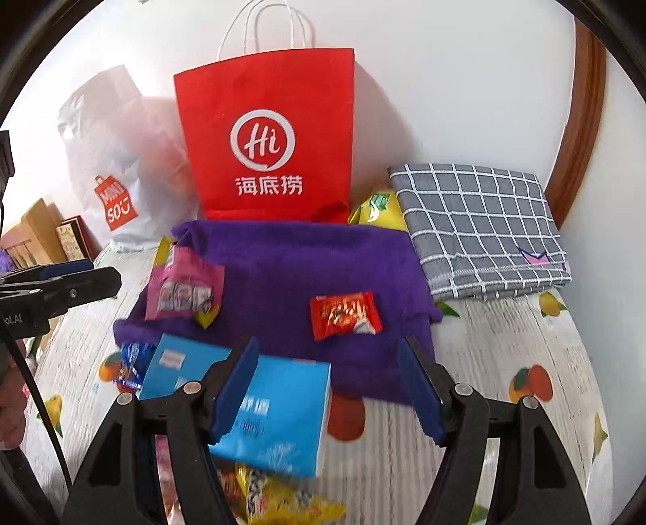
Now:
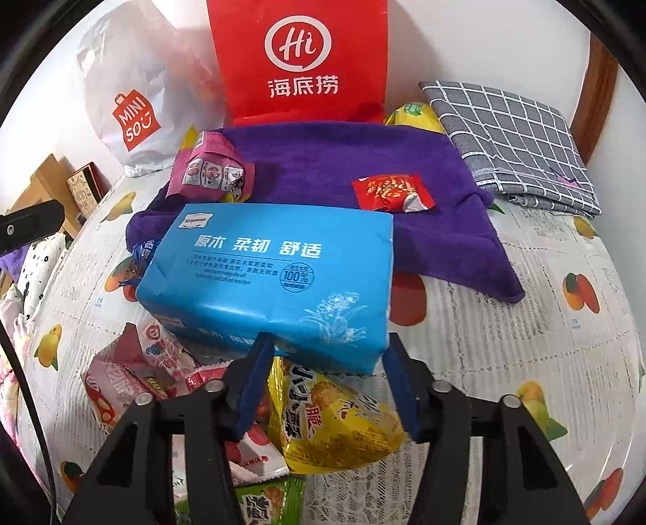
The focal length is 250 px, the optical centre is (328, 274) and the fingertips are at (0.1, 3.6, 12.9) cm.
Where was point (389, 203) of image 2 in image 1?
[339, 330]
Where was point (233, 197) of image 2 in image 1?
[204, 312]
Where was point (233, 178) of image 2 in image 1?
[202, 299]
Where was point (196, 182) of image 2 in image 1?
[169, 307]
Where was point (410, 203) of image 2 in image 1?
[360, 327]
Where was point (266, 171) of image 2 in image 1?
[234, 277]
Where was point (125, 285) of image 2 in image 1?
[118, 383]
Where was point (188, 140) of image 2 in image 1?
[161, 255]
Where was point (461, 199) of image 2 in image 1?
[411, 317]
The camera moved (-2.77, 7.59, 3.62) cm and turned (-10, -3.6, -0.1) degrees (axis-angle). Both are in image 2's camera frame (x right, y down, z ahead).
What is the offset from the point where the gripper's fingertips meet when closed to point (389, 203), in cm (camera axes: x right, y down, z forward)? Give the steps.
Match in image 1: (339, 330)
Lens distortion: small
With the camera's turn undone = (339, 330) rotated by (10, 3.6, 0.1) degrees = (354, 286)
Parallax in y = 286 - 203 = 83 px
Pixels from centre = 286 - 274 = 12 px
Depth = (focal length * move down - pixels from centre * move ahead) / parallax = (250 * 7.59 - 12 * 3.62) / 83 = (1897.5 - 43.44) / 83 = 1854.06 / 83 = 22.3 cm
Right of the camera ≈ 5.7 cm
Down from the camera ≈ -6.7 cm
Offset = (right, down, depth) - fingertips = (5.7, -6.7, 22.3) - (0.1, 3.6, 12.9) = (5.6, -10.3, 9.4) cm
Would closing now pinch that exact spot? no
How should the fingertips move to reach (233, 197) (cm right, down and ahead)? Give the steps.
Match in image 1: (204, 312)
Lens distortion: too large to triangulate
Estimated depth ≈ 22.6 cm
Right of the camera ≈ -9.3 cm
Down from the camera ≈ -7.6 cm
Offset = (right, down, depth) - fingertips = (-9.3, -7.6, 22.6) - (0.1, 3.6, 12.9) = (-9.4, -11.2, 9.7) cm
Would closing now pinch that exact spot? no
